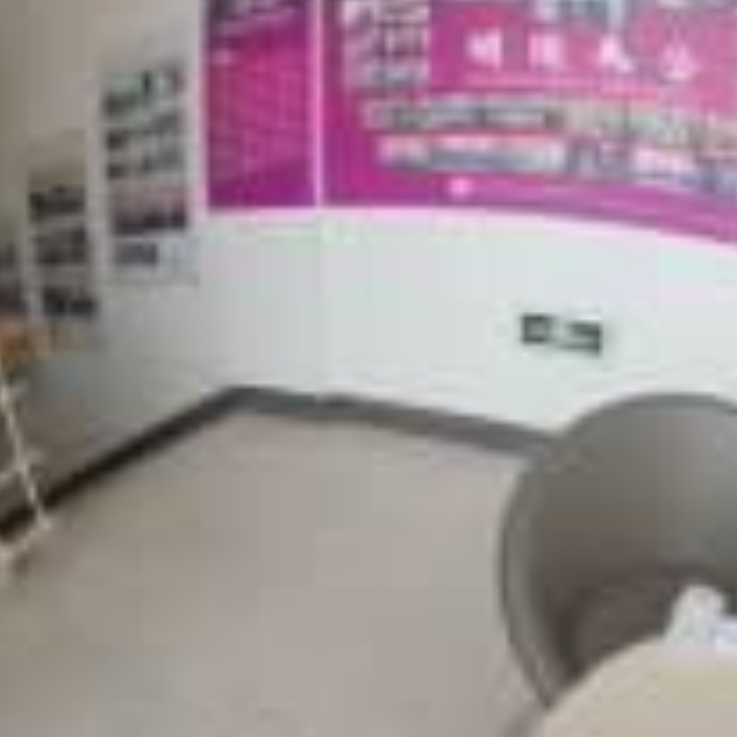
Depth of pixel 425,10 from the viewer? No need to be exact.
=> 87 inches
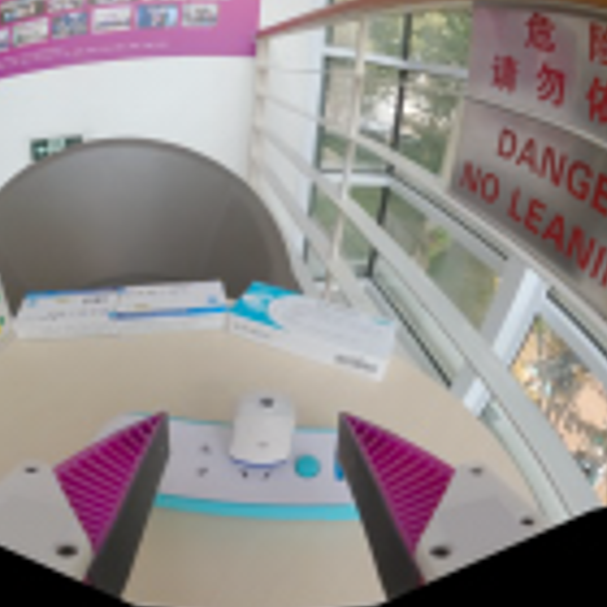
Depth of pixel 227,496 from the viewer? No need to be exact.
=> 8 inches
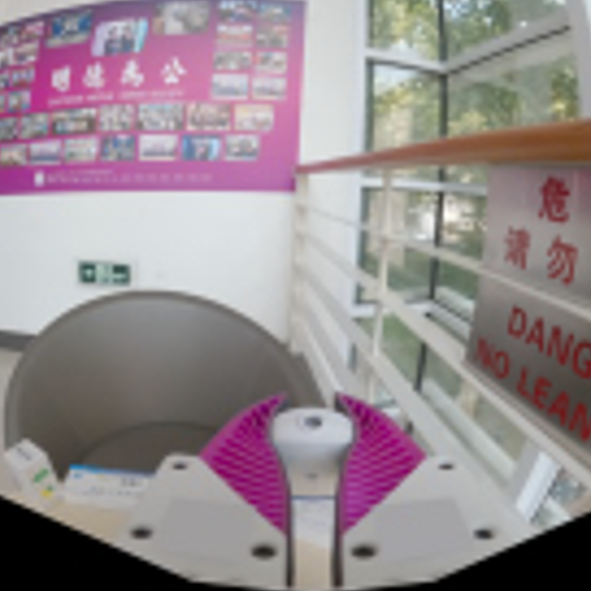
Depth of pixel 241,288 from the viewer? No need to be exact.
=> 86 inches
